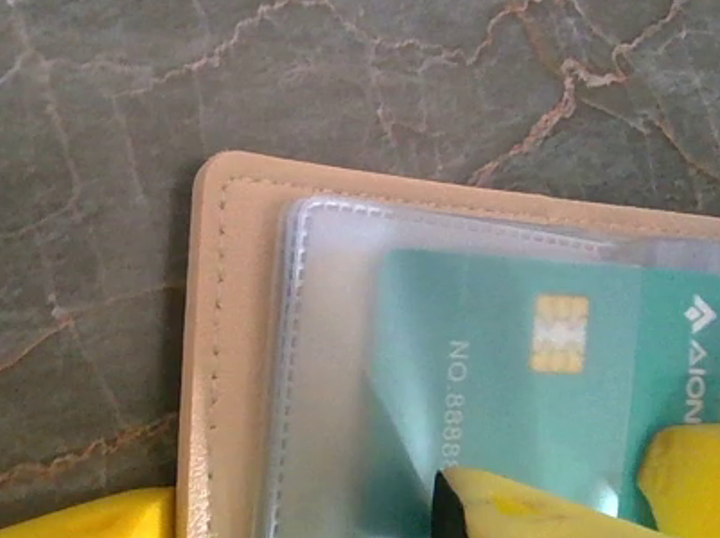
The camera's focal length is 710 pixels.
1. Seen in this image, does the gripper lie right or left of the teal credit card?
Left
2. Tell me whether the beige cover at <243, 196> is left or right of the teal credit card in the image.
Left
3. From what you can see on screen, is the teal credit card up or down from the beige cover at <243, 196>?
Down
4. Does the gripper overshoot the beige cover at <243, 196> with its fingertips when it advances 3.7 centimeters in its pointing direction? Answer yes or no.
Yes
